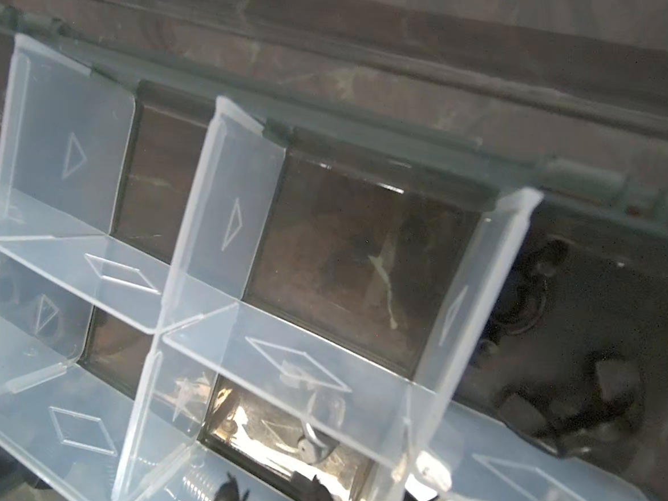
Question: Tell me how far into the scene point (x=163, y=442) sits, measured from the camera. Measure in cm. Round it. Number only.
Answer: 13

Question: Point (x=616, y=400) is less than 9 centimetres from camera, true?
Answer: No.

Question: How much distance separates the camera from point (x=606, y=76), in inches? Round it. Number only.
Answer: 5

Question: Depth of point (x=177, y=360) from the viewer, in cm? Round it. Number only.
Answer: 12

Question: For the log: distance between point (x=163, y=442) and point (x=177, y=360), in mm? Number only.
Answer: 35

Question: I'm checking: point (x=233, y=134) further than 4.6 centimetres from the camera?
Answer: Yes.

